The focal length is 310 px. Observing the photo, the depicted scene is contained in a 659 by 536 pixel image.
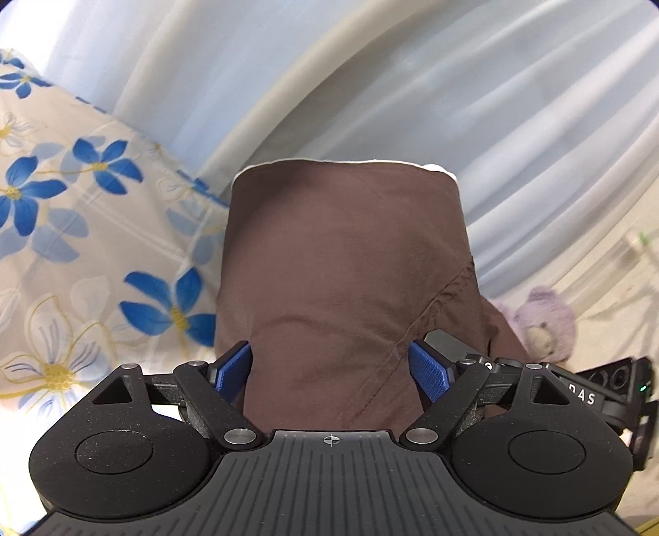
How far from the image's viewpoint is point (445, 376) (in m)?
0.10

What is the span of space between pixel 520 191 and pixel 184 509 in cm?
69.3

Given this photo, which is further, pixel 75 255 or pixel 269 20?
pixel 269 20

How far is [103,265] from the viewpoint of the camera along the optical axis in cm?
20.3

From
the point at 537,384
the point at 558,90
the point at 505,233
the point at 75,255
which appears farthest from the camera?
the point at 505,233

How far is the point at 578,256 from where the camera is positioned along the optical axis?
646 millimetres

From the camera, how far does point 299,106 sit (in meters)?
0.41

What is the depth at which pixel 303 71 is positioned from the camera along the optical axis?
335 mm

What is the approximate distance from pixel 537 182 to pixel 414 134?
30.9 centimetres

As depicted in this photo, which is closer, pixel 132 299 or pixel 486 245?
pixel 132 299

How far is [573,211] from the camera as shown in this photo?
0.56m

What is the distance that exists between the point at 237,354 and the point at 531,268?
0.83 m

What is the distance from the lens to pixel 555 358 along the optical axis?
537 millimetres

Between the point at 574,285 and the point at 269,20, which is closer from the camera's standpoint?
the point at 269,20

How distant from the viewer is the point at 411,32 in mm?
328

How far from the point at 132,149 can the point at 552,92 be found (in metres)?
0.71

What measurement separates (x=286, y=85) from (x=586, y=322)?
87.5cm

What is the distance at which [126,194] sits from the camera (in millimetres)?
263

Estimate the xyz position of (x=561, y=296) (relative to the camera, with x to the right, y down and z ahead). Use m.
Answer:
(0.607, 0.050, 0.622)

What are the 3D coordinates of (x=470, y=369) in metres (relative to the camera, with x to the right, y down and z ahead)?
(0.047, 0.031, 0.090)

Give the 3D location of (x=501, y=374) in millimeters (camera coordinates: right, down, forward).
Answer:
(57, 32, 85)

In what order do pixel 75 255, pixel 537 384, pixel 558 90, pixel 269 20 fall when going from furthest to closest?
pixel 558 90, pixel 269 20, pixel 75 255, pixel 537 384

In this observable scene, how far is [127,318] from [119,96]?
1.215 ft
